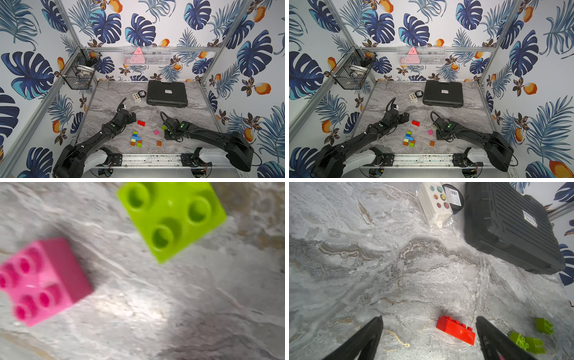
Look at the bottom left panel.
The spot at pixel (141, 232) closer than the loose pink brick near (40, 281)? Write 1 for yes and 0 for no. 1
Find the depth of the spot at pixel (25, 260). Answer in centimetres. 10.8 cm
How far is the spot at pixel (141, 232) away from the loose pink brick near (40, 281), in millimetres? 55 mm
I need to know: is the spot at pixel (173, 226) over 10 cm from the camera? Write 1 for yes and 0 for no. 0
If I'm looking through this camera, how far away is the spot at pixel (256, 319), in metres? 0.097 m
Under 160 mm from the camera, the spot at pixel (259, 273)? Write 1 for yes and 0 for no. 1
